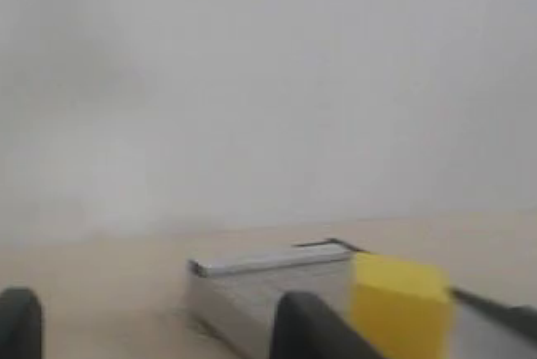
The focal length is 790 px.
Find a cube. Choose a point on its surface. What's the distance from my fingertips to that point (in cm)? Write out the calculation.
Where the fingertips would meet: at (158, 348), depth ≈ 12.1 cm
Cube: at (400, 306), depth ≈ 52.5 cm
Forward = object depth - fingertip depth = 52.5 - 12.1 = 40.4 cm
Right of the fingertips ≈ 15.8 cm
Down from the fingertips ≈ 6.6 cm
Total distance = sqrt(forward^2 + right^2 + down^2) = sqrt(40.4^2 + 15.8^2 + 6.6^2) = 43.9 cm
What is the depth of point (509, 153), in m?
1.045
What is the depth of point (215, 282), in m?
0.639
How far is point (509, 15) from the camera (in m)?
0.952
